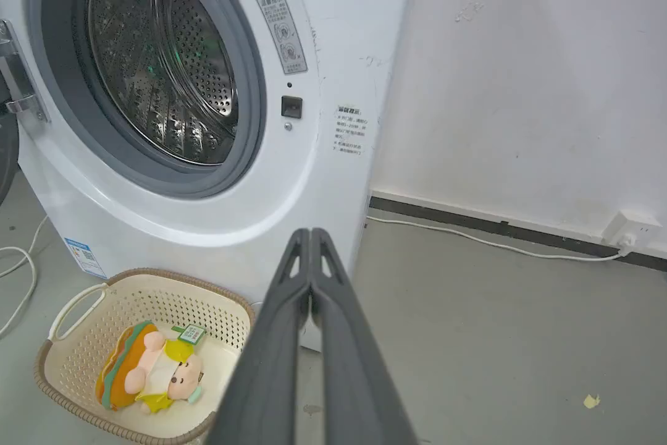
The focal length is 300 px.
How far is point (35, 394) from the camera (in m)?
0.52
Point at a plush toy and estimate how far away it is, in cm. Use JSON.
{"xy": [152, 372], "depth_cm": 48.7}
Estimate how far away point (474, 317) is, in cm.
68.1
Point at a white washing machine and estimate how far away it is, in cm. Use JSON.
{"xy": [196, 105], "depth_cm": 44.8}
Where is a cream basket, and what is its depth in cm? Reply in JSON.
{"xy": [157, 295], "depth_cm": 58.2}
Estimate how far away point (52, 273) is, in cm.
72.7
